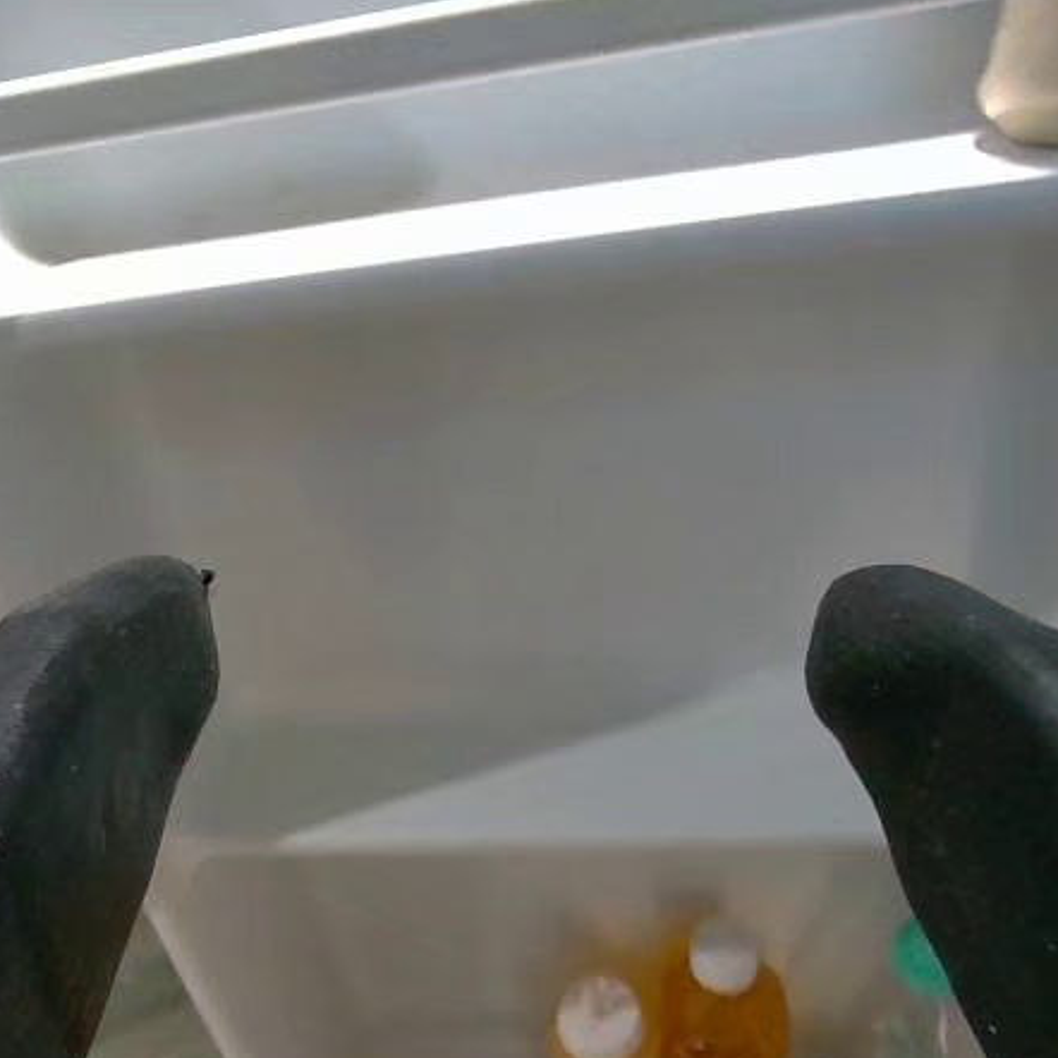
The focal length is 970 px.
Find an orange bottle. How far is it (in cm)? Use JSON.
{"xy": [724, 1008], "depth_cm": 46.9}
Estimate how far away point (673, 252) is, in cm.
22.7
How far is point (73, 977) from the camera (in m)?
0.070
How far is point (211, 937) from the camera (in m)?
0.399
